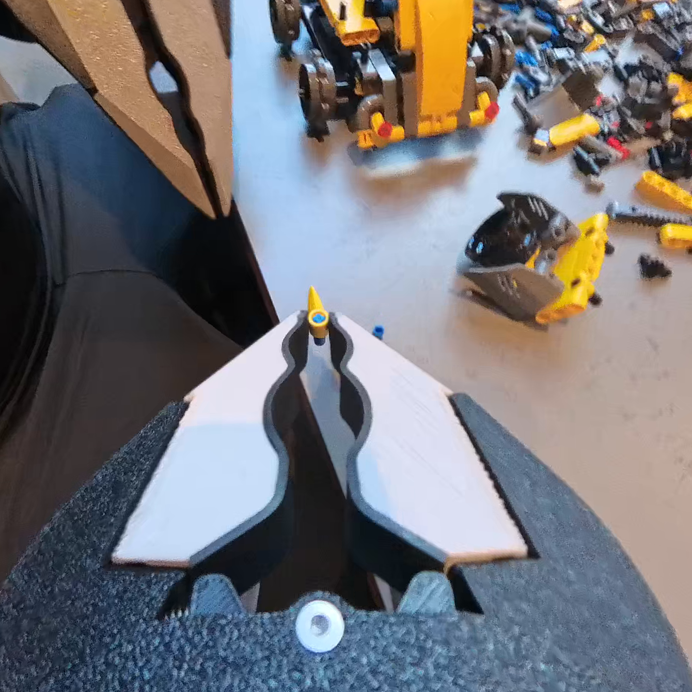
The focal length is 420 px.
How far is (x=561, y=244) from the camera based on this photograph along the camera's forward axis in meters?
0.220

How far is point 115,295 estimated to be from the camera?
0.317 metres

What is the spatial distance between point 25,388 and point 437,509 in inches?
12.02

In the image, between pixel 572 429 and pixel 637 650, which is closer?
pixel 637 650

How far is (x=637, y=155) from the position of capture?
0.277 meters

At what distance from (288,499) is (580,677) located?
0.049 m

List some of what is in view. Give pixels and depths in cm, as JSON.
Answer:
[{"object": "yellow vehicle model", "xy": [407, 46], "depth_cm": 22.0}, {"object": "yellow bucket assembly", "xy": [535, 261], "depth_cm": 20.5}]

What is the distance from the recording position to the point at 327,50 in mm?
268

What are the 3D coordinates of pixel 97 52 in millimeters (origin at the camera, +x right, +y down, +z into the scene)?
(-98, -115, 163)

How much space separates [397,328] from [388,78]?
137mm

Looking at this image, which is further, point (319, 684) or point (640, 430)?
point (640, 430)

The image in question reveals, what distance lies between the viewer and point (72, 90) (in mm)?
411

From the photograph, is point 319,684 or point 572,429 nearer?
point 319,684

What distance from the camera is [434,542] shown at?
65 mm

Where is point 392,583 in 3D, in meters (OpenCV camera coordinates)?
(0.008, 0.042, 0.073)

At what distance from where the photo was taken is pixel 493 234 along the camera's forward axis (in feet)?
0.729

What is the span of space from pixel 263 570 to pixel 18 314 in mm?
300

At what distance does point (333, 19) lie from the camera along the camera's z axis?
256 millimetres
